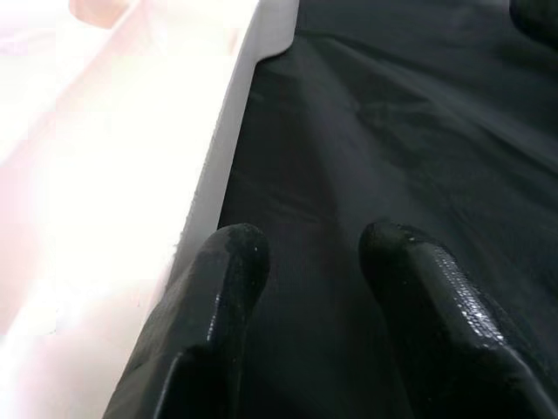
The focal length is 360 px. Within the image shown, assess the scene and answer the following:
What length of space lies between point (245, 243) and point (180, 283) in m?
0.02

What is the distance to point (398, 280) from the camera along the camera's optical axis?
0.246 feet

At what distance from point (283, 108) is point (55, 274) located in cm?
13.6

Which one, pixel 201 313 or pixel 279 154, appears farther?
pixel 279 154

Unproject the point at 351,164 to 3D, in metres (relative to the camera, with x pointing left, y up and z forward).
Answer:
(-0.033, 0.021, 0.168)

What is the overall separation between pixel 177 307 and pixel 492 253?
0.400 feet

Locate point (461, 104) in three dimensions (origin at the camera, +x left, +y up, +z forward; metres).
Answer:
(-0.103, 0.059, 0.201)

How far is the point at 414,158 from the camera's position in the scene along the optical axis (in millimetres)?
172

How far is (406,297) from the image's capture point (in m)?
0.07

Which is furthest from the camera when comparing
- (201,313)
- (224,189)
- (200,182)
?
(224,189)

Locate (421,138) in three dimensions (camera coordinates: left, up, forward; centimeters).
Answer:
(-7.2, 3.6, 18.3)

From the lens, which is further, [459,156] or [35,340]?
[459,156]

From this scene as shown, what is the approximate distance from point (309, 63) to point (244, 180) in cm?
11.7

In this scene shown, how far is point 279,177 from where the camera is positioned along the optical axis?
160mm

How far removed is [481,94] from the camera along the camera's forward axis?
208 mm

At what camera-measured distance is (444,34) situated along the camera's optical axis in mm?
253

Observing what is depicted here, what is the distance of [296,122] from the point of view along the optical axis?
19.0 cm

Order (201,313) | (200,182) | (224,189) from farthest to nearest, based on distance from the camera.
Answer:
(224,189) → (200,182) → (201,313)

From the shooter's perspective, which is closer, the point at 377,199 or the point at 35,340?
the point at 35,340

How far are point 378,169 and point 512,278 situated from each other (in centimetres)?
6.9

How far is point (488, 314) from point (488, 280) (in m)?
0.08

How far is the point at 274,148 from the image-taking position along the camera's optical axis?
0.572ft

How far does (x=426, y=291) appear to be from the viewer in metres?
0.07
